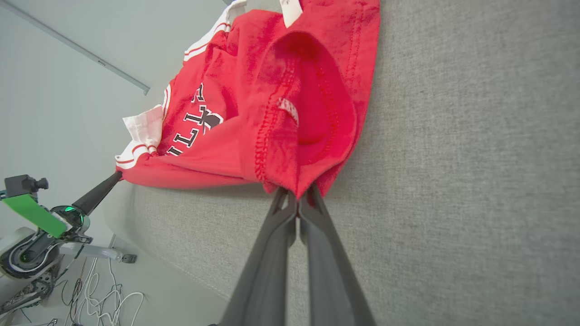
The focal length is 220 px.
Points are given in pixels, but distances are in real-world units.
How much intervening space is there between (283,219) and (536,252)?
0.091 m

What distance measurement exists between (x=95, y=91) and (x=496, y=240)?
1502 mm

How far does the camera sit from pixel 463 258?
3.53 inches

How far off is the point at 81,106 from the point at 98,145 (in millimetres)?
201

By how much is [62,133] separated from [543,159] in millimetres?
1507

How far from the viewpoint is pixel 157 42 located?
88.7 cm

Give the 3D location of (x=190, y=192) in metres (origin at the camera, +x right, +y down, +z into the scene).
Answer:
(-0.117, 0.036, 0.261)

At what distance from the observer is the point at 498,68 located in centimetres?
9.5

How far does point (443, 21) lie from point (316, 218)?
0.411 ft

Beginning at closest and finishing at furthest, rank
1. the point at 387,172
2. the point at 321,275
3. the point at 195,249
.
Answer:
the point at 321,275 < the point at 387,172 < the point at 195,249

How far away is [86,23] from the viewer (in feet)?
2.718

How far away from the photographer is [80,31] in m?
0.866

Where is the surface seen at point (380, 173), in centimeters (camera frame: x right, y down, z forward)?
(4.7, 0.6, 11.9)

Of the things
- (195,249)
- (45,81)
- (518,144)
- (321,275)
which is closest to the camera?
(321,275)

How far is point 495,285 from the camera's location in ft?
0.267

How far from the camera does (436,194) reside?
0.100 meters

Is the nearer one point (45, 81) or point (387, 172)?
point (387, 172)

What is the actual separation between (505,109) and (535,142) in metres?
0.017

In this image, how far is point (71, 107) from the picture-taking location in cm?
102.6

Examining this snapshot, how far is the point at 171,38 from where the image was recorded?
2.818 ft

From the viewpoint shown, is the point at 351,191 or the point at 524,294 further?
the point at 351,191

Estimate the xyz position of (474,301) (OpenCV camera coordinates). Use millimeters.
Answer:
(72, 55, 85)

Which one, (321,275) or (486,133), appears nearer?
(321,275)
